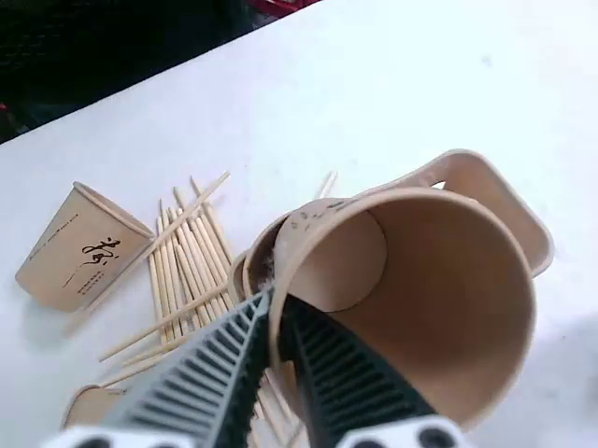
**Question:** Which is closer: the spot at pixel (202,255), the spot at pixel (143,397)?
1. the spot at pixel (202,255) 2. the spot at pixel (143,397)
**Answer:** 2

**Question:** If you measured from the camera, would the spot at pixel (405,146) or the spot at pixel (80,217) be closer?
1. the spot at pixel (405,146) 2. the spot at pixel (80,217)
**Answer:** 2

**Question:** How far is the spot at pixel (405,146) away from the spot at pixel (69,395)?
1. 339 mm 2. 76 mm 3. 36 mm 4. 161 mm
**Answer:** 1

**Question:** Range to the spot at pixel (69,395)?
1. 220 mm 2. 748 mm 3. 497 mm 4. 330 mm
**Answer:** 4

**Question:** Depth reading at the spot at pixel (583,229)?
1. 767 mm 2. 161 mm 3. 351 mm
**Answer:** 3

**Question:** From where this photo was taken, how far away is the spot at pixel (263,214)?
1. 356 mm 2. 172 mm 3. 737 mm 4. 1526 mm
**Answer:** 1

